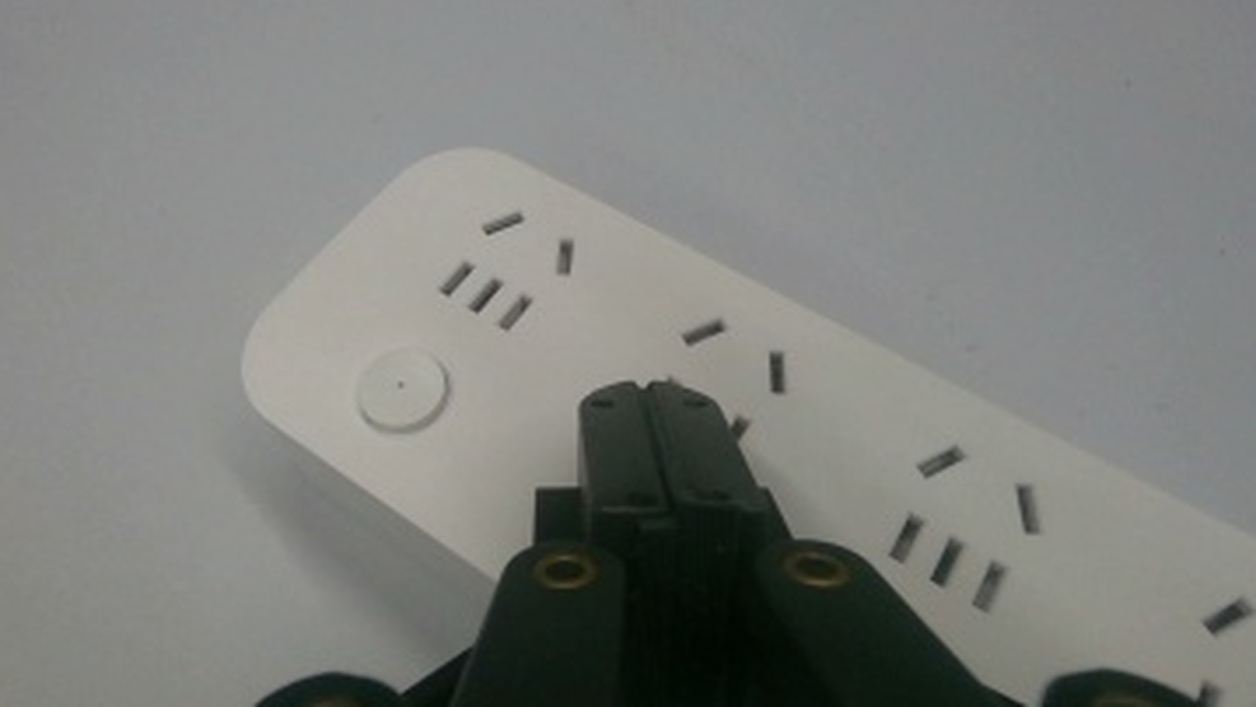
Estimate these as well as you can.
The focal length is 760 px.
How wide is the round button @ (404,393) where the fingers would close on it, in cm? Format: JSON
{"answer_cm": 1.4}

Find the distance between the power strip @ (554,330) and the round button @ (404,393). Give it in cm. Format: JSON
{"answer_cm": 2.7}

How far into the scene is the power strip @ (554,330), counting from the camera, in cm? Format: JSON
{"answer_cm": 12.8}

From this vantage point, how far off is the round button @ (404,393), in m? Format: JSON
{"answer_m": 0.122}

